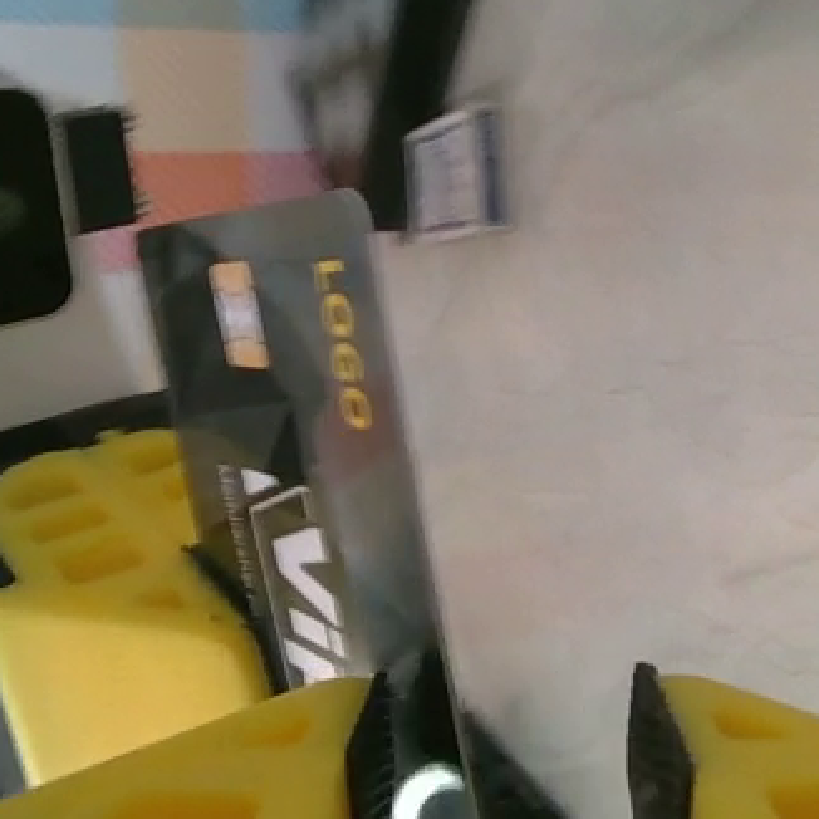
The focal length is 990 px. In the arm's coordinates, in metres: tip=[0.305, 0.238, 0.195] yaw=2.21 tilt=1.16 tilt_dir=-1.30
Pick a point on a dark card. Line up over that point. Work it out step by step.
Dark card: at (305, 428)
Going straight down, the gripper lands: right of the image
Offset right in the image ≈ -0.017 m
Offset up in the image ≈ 0.028 m
Image right, in the arm's axes = (cos(yaw), sin(yaw)) = (cos(2.21), sin(2.21)) = (-0.597, 0.803)
Image up, in the arm's axes = (-sin(yaw), cos(yaw)) = (-0.803, -0.597)
Move = offset right × image right + offset up × image up = -0.017 × (-0.597, 0.803) + 0.028 × (-0.803, -0.597) = (-0.012, -0.030) m
New position = tip + move = (0.305, 0.238) + (-0.012, -0.030) = (0.293, 0.208) m
Length of the move = √((-0.012)² + (-0.030)²) = 0.032 m
Lined up already (within 0.02 m)? 0.032 ≥ 0.02, so no
